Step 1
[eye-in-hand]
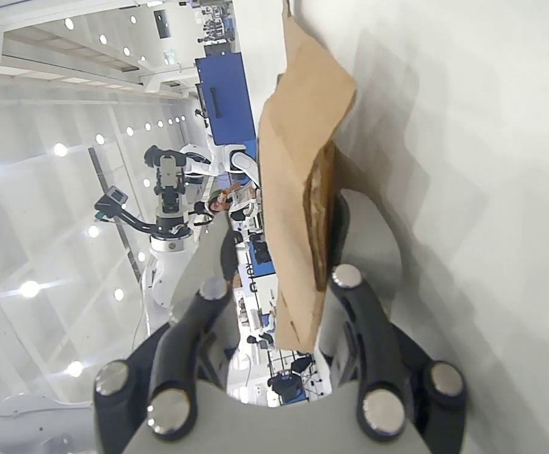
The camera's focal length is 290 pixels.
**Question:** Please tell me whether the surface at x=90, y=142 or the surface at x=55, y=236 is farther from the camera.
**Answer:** the surface at x=90, y=142

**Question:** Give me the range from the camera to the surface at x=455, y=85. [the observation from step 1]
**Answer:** about 0.06 metres

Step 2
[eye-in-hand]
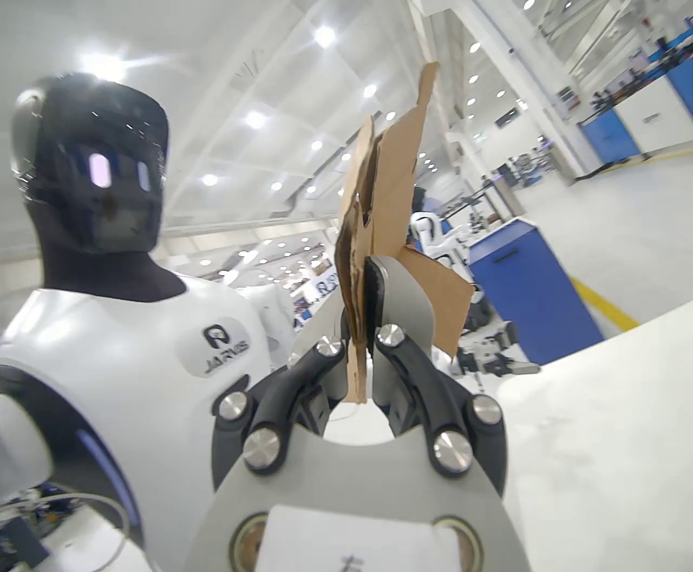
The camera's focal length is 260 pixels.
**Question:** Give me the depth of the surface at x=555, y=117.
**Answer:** about 4.04 metres

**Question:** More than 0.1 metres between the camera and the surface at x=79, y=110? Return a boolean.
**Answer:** true

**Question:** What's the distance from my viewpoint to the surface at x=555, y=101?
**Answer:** about 4.03 metres

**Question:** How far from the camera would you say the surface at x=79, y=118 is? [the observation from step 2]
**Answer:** about 0.25 metres

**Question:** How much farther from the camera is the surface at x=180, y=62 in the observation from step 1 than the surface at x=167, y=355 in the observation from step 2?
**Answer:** 5.64 metres

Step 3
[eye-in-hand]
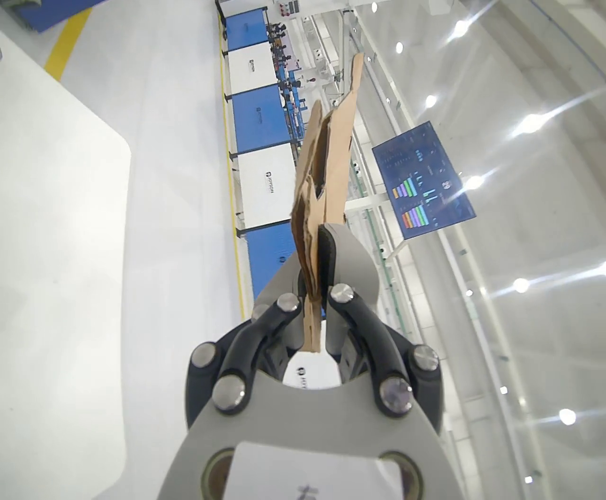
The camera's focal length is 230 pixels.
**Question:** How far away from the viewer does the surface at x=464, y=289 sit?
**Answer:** about 4.14 metres

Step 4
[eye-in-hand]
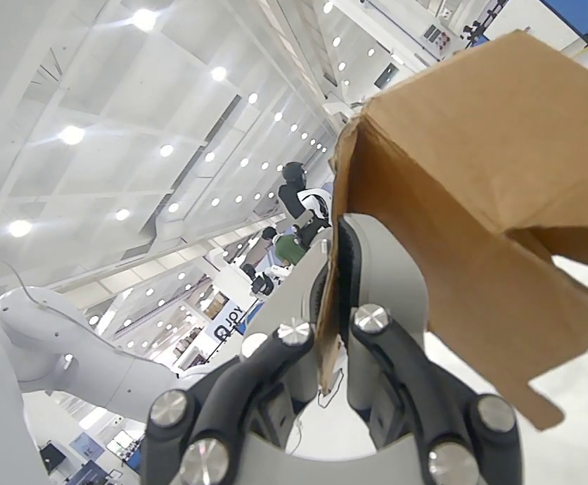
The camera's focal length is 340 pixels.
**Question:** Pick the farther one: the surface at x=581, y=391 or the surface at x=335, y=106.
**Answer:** the surface at x=335, y=106

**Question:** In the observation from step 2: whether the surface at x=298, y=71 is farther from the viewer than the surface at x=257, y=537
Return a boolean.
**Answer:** true

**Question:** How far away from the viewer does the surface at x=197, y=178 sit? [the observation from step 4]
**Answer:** about 6.47 metres

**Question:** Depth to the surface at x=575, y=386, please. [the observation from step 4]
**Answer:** about 0.32 metres

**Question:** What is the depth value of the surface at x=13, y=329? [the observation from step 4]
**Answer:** about 0.45 metres

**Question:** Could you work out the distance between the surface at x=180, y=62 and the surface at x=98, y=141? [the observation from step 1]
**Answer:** about 2.34 metres

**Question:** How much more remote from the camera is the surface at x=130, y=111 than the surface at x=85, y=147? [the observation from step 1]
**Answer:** about 0.91 metres

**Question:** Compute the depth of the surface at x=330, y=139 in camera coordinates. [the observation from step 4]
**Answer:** about 6.81 metres

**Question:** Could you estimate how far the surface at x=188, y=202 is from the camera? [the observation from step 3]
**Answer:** about 2.41 metres

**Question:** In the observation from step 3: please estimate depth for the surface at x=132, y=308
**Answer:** about 1.43 metres

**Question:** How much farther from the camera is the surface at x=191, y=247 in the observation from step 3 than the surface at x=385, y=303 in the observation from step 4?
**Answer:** 2.20 metres

